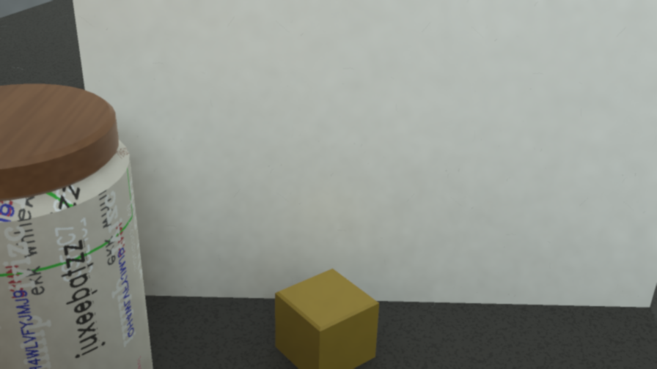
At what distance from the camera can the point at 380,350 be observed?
0.375 m

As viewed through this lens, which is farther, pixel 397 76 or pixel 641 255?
pixel 641 255

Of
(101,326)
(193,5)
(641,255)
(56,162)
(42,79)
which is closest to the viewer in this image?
(56,162)

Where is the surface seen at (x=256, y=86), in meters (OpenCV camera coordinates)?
(-0.034, -0.047, 0.352)

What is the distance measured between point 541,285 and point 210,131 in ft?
0.650

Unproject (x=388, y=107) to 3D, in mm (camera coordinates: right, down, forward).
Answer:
(29, -37, 357)

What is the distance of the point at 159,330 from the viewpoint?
15.12 inches

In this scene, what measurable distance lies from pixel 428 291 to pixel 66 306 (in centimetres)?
20.6

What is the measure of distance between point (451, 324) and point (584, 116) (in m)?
0.128

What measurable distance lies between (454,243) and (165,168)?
15.6 centimetres

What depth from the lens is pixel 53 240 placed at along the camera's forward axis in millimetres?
257

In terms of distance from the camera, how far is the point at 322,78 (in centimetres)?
35.0

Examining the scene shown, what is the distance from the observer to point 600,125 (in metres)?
0.361

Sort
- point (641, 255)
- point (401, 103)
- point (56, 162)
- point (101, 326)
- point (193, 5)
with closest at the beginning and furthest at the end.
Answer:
1. point (56, 162)
2. point (101, 326)
3. point (193, 5)
4. point (401, 103)
5. point (641, 255)

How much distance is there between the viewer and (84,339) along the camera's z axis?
28.1 cm

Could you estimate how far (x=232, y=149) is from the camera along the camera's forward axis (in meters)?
0.368

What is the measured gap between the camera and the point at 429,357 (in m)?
0.371

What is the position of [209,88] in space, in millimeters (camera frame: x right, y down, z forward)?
(-57, -46, 353)

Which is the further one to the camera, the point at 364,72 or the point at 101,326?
the point at 364,72

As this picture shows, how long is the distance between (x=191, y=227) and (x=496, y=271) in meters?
0.166

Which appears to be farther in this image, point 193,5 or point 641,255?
point 641,255

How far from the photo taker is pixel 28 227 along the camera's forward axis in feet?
0.819

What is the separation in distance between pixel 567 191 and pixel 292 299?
15.1cm
